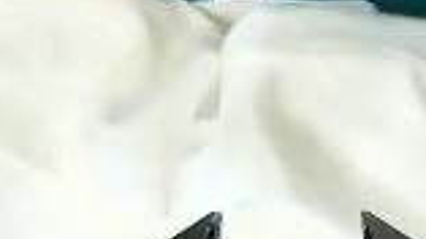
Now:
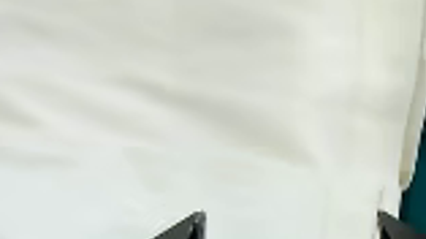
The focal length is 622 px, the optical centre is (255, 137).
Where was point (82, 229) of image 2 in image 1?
out of view
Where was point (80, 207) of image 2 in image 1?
out of view
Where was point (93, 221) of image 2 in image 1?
out of view
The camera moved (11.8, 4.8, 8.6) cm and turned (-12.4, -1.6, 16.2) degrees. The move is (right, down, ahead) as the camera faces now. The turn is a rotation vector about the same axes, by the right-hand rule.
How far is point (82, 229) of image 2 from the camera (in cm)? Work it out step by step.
Same point in image 1: out of view, so can't triangulate
Estimated depth ≈ 29.3 cm
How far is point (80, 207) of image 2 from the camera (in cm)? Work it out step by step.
Same point in image 1: out of view, so can't triangulate
Estimated depth ≈ 28.8 cm
